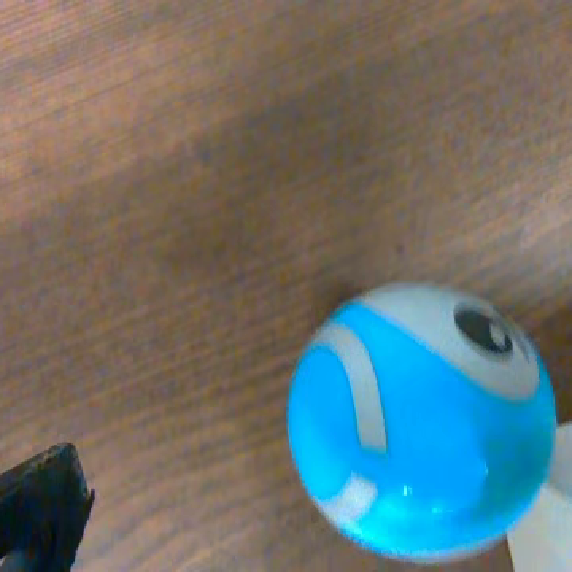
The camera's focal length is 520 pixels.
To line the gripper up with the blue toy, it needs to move 1.6 cm right.
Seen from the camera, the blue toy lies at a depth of 9.4 cm.
